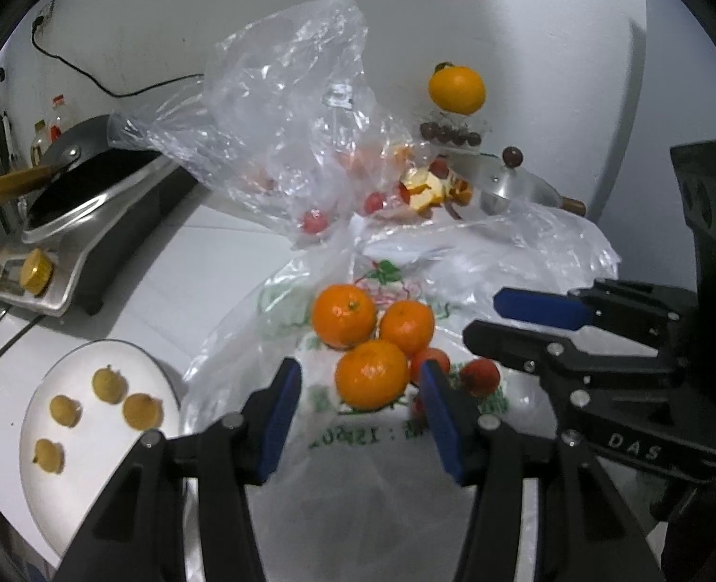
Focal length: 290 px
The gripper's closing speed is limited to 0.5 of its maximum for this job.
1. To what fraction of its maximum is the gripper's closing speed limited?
The gripper's closing speed is limited to 0.5 of its maximum.
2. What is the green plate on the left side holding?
The plate on the left is white rather than green, and it holds small, rounded, yellowish-brown items.
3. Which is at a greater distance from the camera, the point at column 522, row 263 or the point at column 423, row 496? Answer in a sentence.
In terms of distance to the camera, between the point at column 522, row 263 and the point at column 423, row 496 the larger belongs to the point at column 522, row 263.
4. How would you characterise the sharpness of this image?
The image is somewhat soft and grainy, although the main objects remain recognisable.
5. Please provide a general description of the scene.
A robotic workspace is shown with a clear plastic bag spread across a white surface, on which several orange fruits and smaller reddish fruits rest. A white plate holding small yellowish-brown items lies to the left, near a stove with a dark pan. Dark gripper fingers extend into the view from the bottom, and another dark mechanical arm or gripper is visible on the right.
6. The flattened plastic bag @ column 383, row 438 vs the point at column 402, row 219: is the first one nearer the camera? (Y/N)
Y
